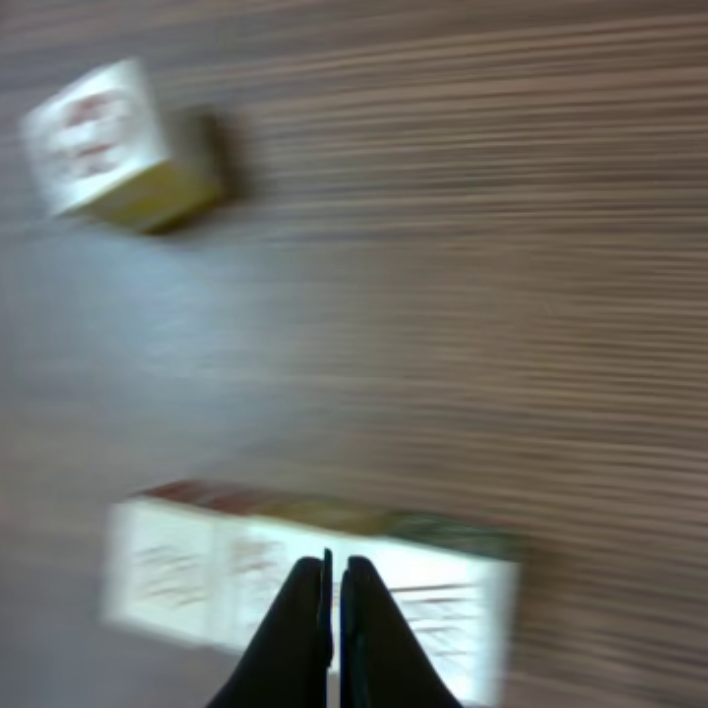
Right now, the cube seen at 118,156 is 11.5 centimeters from the gripper tips.
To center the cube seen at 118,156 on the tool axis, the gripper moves 5.3 centimeters left and 5.0 centimeters up.
